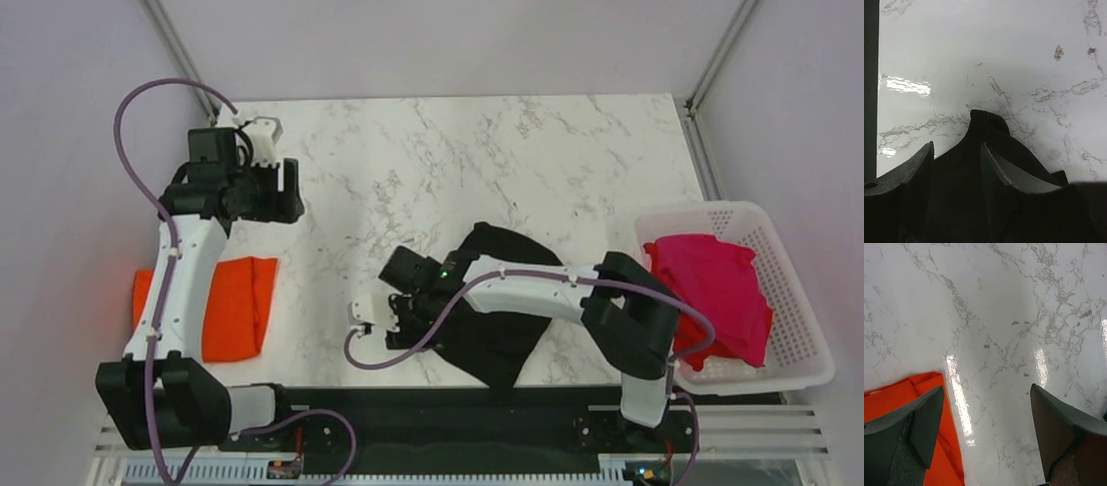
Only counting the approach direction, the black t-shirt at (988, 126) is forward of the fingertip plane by 1.9 cm.
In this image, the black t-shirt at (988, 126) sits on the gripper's right.
